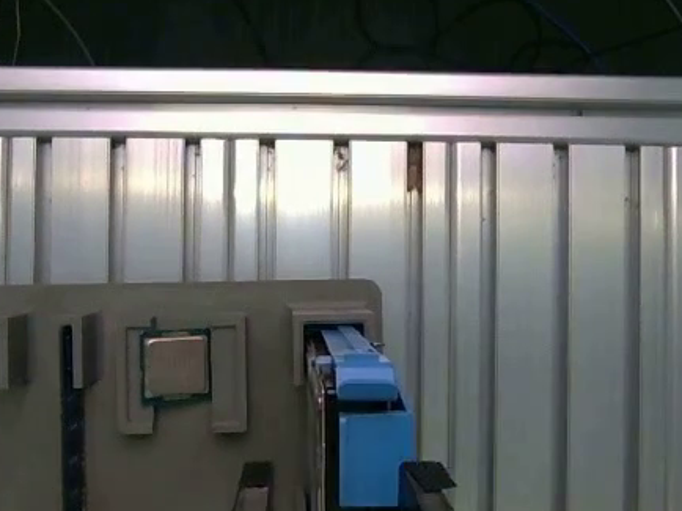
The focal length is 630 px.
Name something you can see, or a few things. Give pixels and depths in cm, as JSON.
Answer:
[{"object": "grey holder", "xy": [38, 496], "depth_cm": 31.2}, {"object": "small square silver chip", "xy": [179, 365], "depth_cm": 31.1}, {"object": "disk", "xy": [365, 415], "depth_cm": 17.8}]

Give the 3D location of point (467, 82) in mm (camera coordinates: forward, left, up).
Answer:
(342, -68, 94)

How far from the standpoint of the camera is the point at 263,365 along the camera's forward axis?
32.2 centimetres

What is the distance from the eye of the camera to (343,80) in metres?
0.34

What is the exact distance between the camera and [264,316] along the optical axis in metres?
0.32

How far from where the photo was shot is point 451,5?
118.8cm

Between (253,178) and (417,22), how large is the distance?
956mm

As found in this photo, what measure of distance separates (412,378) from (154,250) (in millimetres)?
155

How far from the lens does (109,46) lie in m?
1.14

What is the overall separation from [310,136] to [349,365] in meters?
0.18

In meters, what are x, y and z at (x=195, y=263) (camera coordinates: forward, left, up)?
(0.332, 0.078, -0.004)

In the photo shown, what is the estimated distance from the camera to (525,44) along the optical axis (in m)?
1.20

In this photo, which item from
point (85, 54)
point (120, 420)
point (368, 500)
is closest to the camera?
point (368, 500)

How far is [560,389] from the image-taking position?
1.145 ft

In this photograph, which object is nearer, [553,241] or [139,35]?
[553,241]

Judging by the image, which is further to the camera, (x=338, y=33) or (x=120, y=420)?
(x=338, y=33)

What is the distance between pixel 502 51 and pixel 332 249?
3.255 ft

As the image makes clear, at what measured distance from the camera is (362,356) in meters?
0.19
